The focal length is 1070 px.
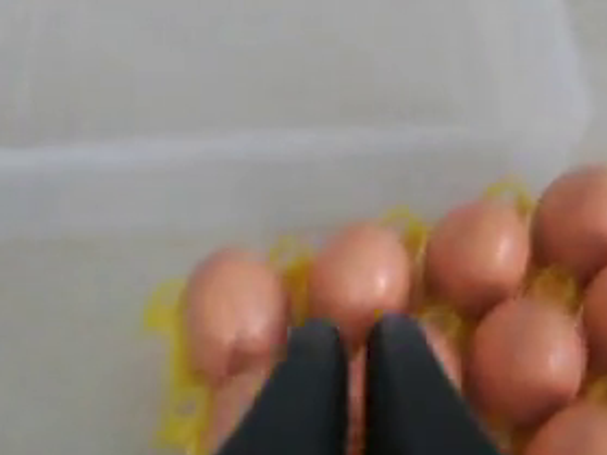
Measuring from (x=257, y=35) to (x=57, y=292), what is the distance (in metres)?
0.19

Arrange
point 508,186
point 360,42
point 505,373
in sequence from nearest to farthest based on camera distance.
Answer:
point 505,373 < point 508,186 < point 360,42

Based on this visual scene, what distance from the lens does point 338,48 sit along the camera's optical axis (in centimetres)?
58.5

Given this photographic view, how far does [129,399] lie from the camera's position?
46.1 cm

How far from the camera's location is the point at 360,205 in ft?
1.65

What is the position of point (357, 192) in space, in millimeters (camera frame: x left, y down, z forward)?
(-25, -16, 495)

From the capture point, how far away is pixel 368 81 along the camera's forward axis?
56.7 centimetres

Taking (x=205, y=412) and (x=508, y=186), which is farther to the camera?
(x=508, y=186)

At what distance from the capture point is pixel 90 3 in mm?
616

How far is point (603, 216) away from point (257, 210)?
162mm

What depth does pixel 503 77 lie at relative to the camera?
566 mm

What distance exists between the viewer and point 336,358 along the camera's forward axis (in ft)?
0.35

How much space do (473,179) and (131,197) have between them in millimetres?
155

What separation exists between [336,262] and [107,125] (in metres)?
0.19

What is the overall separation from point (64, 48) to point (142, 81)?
5.4 cm

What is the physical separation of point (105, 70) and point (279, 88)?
0.10 m

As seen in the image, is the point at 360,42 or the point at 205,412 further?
the point at 360,42

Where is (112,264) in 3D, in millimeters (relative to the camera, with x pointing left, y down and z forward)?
(87, 16, 504)

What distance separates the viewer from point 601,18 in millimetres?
595

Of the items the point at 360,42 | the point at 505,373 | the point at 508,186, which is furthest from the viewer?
the point at 360,42

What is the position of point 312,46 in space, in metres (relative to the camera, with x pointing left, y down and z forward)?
(-0.005, -0.100, 0.587)

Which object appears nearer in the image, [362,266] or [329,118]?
[362,266]

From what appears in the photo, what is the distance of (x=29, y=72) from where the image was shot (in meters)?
0.58
